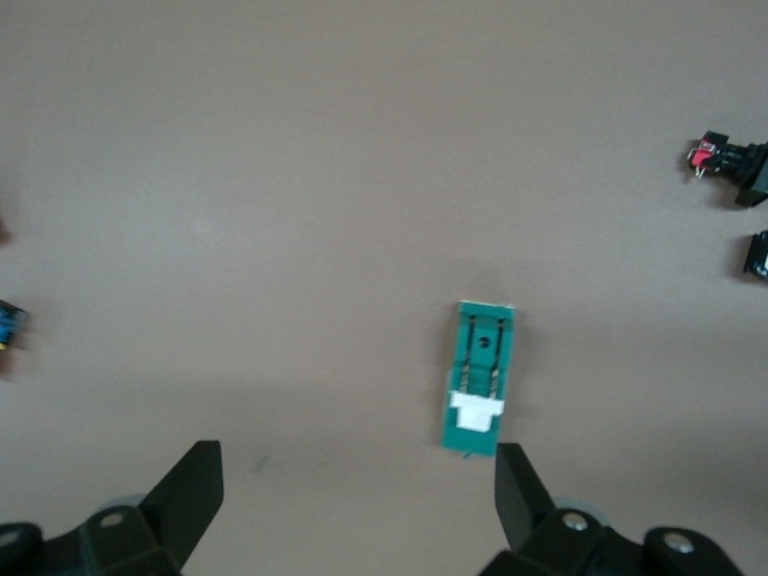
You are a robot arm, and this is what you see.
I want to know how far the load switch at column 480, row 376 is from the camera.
0.357 metres.

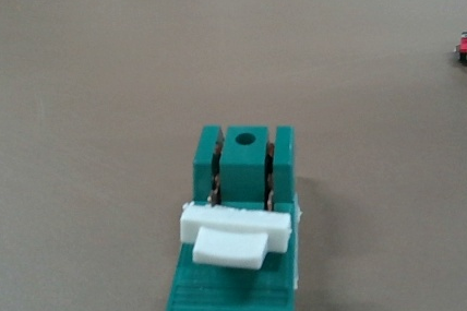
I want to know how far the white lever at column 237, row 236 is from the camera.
0.142 metres.

